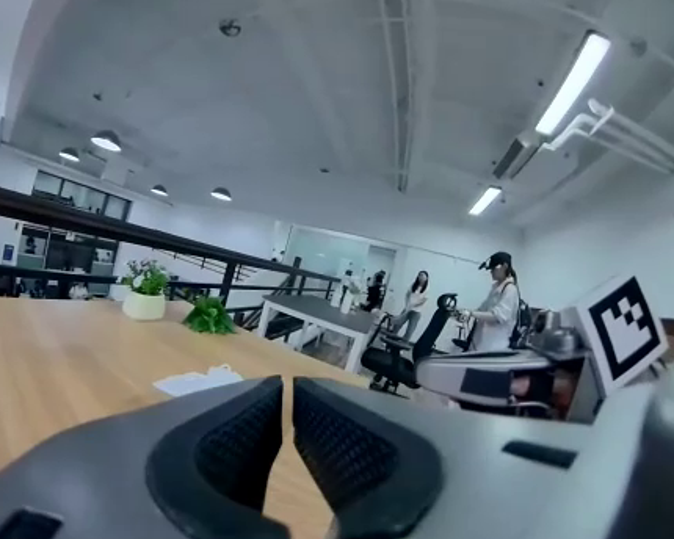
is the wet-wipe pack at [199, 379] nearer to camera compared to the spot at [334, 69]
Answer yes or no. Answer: yes
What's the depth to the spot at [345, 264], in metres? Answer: The range from the camera to the spot at [345, 264] is 5.80 m.
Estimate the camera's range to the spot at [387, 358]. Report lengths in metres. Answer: In camera coordinates, the spot at [387, 358] has a depth of 2.34 m.
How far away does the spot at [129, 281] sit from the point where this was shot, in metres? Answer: Measured from the camera, the spot at [129, 281] is 0.50 m away.
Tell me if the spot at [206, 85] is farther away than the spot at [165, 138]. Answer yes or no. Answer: no
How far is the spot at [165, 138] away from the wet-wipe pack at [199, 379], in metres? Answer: From the spot at [165, 138] to the wet-wipe pack at [199, 379] it is 5.94 m.
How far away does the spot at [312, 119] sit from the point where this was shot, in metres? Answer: The camera sees the spot at [312, 119] at a depth of 3.50 m.
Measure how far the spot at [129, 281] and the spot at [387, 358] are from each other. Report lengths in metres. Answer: A string stretched from the spot at [129, 281] to the spot at [387, 358] would measure 2.30 m.
